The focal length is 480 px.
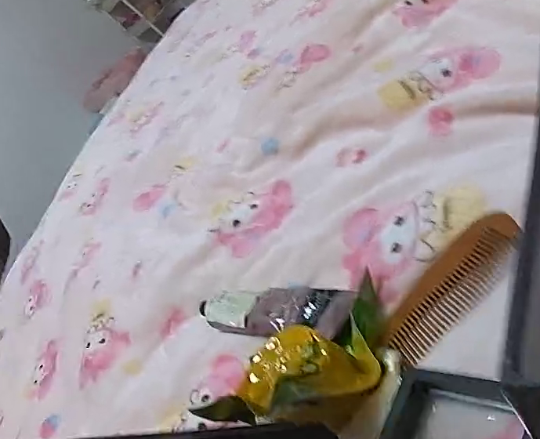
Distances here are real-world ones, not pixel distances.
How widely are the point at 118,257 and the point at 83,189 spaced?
0.372 metres

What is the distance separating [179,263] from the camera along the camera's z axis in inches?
17.23

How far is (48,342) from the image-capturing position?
0.563 meters

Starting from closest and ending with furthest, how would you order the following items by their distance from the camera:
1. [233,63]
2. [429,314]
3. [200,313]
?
[429,314]
[200,313]
[233,63]

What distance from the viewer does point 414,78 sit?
0.390 metres

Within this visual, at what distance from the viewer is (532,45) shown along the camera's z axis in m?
0.329

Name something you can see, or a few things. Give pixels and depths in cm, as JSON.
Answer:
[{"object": "wooden comb", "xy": [458, 281], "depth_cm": 24.0}, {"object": "yellow-green snack bag", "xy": [309, 375], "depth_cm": 20.7}, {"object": "tube", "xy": [277, 308], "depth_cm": 32.1}]

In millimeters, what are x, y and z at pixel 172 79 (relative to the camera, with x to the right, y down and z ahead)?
(-198, -287, 935)

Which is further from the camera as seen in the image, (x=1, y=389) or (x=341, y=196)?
(x=1, y=389)

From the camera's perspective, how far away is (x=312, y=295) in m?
0.308

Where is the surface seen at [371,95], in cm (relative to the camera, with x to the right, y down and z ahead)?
(8.4, -11.2, 41.2)

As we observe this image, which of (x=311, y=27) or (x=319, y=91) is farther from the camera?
(x=311, y=27)

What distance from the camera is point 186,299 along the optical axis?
1.343 feet

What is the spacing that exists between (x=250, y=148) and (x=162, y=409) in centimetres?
27.2

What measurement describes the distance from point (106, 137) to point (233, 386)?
0.801 metres

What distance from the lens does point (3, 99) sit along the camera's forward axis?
2.001 m

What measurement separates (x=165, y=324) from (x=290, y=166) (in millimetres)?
175

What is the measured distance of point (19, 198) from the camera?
2012 millimetres
